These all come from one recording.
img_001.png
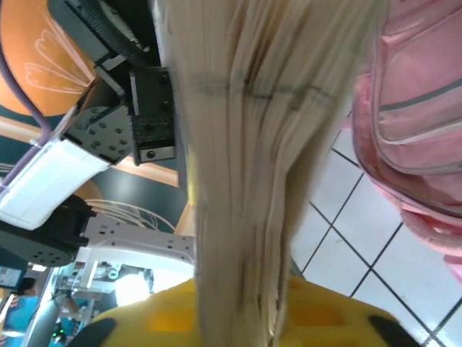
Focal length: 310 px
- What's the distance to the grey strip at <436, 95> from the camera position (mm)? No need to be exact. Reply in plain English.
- That's 316 mm.
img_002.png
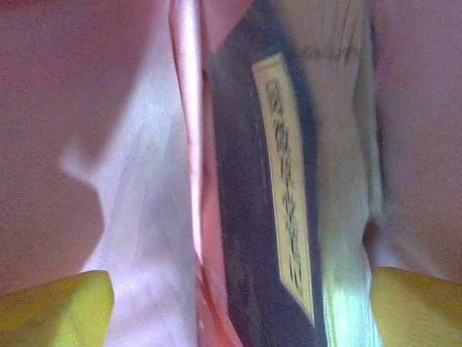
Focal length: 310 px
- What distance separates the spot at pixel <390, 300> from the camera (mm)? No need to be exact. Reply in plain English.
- 82 mm from the camera.
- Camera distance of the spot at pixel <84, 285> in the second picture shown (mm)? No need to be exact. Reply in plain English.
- The spot at pixel <84, 285> in the second picture shown sits about 81 mm away.
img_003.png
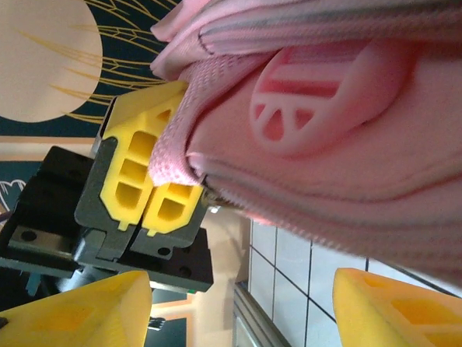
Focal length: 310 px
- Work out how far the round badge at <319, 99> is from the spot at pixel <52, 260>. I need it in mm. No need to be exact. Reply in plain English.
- About 135 mm apart.
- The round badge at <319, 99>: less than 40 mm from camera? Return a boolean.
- false
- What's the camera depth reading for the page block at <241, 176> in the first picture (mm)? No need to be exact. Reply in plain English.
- Its depth is about 59 mm.
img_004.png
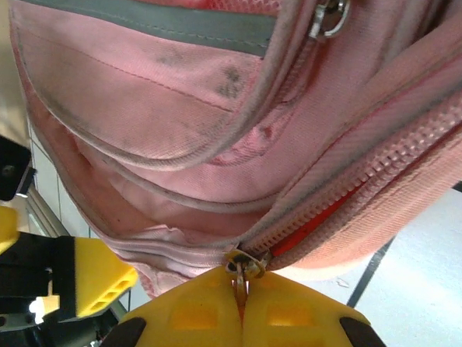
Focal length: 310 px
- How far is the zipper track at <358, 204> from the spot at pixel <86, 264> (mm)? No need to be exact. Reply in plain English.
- Around 208 mm, point to point.
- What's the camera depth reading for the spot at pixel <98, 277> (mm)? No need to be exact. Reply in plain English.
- Roughly 217 mm.
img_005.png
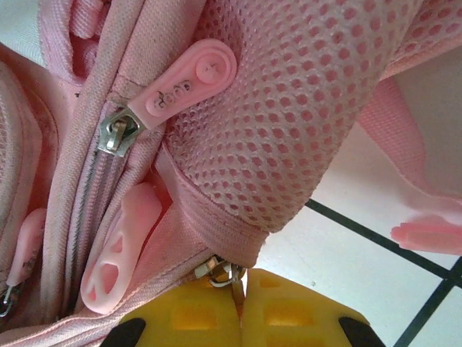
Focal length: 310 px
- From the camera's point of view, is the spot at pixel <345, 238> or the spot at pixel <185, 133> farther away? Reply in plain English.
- The spot at pixel <345, 238>, it's more distant.
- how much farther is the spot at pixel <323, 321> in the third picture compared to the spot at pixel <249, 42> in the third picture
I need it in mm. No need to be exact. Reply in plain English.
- Looks like 299 mm.
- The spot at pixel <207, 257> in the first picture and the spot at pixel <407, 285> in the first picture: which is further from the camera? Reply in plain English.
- It would be the spot at pixel <407, 285> in the first picture.
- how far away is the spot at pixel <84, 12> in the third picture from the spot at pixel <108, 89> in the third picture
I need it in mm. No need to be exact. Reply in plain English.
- Estimated: 134 mm.
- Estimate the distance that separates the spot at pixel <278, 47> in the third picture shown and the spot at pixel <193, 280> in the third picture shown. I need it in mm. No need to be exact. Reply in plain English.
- It comes to 119 mm.
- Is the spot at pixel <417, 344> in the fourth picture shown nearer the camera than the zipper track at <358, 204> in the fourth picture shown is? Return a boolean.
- false
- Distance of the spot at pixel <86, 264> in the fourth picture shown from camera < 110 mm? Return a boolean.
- false
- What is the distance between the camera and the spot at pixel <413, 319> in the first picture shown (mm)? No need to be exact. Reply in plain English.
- 329 mm or so.
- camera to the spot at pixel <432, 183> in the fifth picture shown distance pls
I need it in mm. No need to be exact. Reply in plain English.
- Somewhere near 101 mm.
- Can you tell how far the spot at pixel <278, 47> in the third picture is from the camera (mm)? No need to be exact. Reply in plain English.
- It's roughly 79 mm from the lens.
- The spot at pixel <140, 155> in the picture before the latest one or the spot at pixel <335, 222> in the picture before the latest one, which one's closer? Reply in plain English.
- The spot at pixel <335, 222> in the picture before the latest one is closer.
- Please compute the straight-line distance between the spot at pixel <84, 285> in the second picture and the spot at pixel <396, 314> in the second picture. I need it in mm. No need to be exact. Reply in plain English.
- Just about 82 mm.
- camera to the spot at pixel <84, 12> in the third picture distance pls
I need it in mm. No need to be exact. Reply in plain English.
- 530 mm or so.
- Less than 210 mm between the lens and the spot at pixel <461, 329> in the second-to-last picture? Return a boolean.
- true
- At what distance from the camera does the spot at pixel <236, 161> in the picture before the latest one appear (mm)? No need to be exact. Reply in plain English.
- That's 126 mm.
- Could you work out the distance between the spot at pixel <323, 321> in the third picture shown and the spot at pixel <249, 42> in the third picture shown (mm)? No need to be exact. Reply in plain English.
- It comes to 390 mm.
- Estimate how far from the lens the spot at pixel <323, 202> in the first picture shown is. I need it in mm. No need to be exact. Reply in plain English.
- Around 517 mm.
